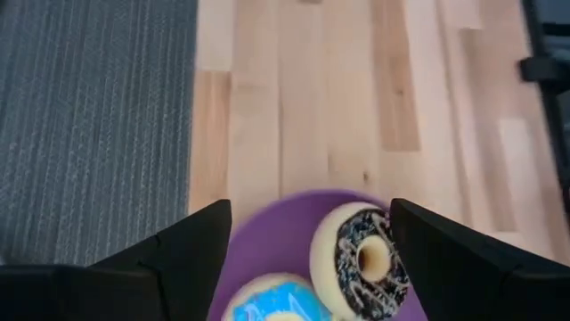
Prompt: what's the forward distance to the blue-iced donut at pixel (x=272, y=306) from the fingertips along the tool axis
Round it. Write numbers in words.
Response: Two inches.

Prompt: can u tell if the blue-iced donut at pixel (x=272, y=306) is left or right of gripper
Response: Left.

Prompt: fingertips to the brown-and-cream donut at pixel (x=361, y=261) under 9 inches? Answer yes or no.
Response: Yes.

